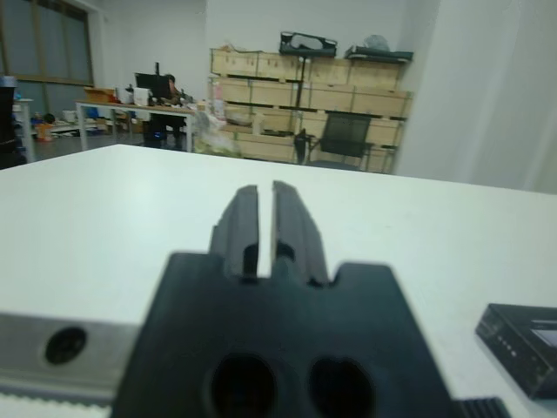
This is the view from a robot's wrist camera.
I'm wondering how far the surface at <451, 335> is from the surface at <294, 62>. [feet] 10.7 feet
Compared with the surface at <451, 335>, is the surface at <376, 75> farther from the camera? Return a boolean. true
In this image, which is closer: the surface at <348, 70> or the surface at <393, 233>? the surface at <393, 233>
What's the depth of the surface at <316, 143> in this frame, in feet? 9.8 feet
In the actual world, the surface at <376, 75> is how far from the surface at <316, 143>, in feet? 3.3 feet
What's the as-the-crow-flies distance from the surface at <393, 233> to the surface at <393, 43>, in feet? 11.6 feet
